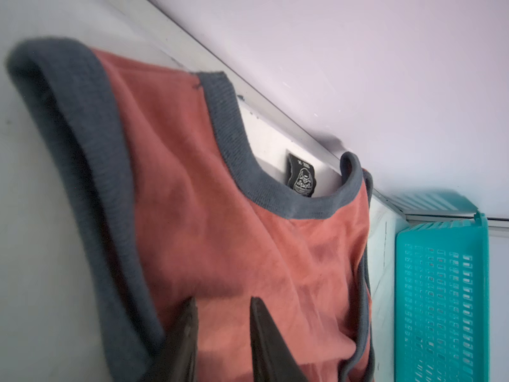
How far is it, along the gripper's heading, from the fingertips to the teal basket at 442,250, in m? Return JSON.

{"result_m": 0.179}

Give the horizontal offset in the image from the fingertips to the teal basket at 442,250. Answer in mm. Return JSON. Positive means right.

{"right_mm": 316}

